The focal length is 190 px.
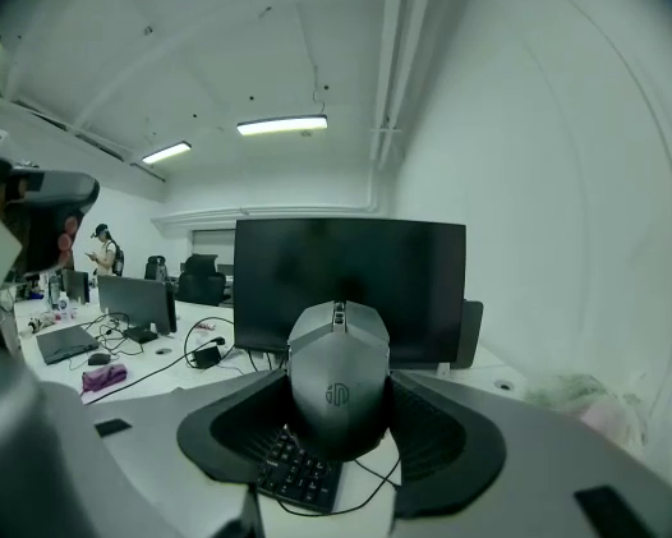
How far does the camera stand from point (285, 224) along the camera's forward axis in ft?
1.593

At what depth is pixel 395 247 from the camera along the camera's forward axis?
1.501 feet

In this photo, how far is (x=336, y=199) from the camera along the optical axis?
341.1 cm

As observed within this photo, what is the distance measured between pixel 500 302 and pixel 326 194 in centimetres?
323.1

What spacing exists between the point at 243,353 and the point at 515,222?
4.071 feet

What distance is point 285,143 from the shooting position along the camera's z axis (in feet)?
10.396

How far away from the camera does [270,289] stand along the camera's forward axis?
48.8 cm

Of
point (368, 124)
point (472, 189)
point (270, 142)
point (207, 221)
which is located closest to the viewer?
point (472, 189)

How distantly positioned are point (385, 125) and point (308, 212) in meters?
1.837

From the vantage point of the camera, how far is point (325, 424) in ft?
0.197

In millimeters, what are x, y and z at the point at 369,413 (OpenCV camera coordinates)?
(13, 56, 63)

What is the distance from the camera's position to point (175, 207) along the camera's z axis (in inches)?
155.04

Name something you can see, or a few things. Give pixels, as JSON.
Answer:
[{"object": "grey mouse", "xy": [339, 372]}]

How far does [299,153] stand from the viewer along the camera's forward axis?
3401 mm

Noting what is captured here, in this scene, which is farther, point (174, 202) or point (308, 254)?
point (174, 202)

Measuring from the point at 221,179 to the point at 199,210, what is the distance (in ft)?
2.643

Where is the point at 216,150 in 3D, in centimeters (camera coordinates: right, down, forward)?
(-239.0, -242.4, 324.1)

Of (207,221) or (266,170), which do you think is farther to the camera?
(207,221)
